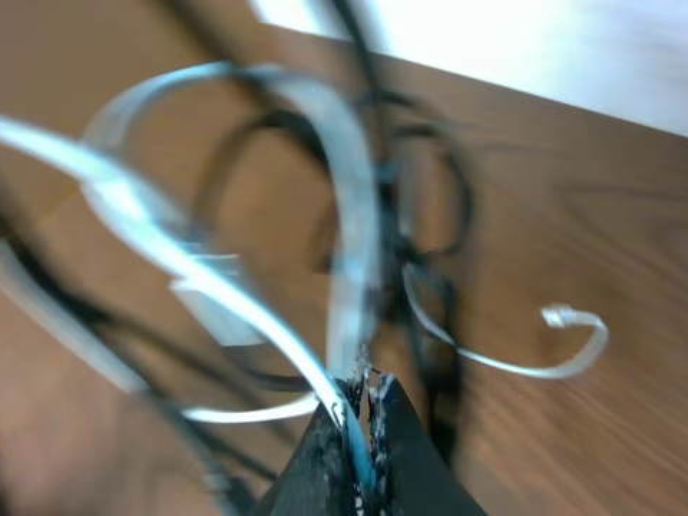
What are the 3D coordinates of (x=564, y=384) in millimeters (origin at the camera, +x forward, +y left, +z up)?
(354, -170, -98)

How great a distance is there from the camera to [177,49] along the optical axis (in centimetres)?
85.9

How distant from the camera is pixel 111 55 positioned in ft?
2.62

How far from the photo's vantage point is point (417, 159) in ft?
1.80

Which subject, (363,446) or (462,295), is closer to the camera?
(363,446)

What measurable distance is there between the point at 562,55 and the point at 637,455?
374 mm

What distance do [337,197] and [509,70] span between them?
249mm

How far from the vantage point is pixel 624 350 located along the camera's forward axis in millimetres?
350

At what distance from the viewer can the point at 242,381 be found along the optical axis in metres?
0.47

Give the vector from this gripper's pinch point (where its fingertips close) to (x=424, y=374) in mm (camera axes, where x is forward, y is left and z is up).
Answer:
(308, -69, -67)

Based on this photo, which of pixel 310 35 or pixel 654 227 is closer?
pixel 654 227

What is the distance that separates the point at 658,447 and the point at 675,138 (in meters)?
0.29

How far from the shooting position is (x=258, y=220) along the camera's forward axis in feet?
1.98

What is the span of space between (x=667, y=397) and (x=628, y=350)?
0.133ft

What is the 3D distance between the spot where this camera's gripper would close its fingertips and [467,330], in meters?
0.33

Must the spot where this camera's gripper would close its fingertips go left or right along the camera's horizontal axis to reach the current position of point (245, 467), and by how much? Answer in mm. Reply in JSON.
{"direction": "left", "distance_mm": 90}

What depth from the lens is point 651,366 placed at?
13.27 inches

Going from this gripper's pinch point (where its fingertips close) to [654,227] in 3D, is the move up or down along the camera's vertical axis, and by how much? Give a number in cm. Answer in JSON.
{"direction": "up", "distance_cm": 6.1}

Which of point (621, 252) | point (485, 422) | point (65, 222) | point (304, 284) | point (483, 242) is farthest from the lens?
point (65, 222)

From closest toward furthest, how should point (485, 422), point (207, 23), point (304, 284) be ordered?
1. point (485, 422)
2. point (304, 284)
3. point (207, 23)

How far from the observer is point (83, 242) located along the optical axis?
29.04 inches

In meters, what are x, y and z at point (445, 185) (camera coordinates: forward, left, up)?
(0.511, -0.112, 0.080)

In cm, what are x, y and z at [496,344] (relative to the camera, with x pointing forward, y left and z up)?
(39.3, -13.0, -7.4)

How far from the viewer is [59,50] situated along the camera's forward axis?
752 mm

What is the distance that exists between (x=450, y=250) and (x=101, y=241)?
1.789ft

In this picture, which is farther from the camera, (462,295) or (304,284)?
(304,284)

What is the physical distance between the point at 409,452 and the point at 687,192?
1.484ft
